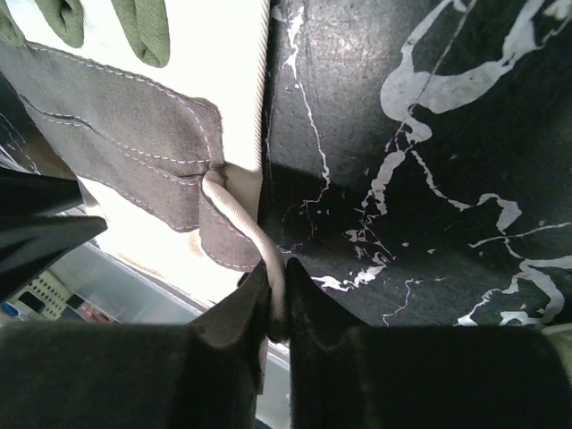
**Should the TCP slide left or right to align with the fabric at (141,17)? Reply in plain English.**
Hmm, left.

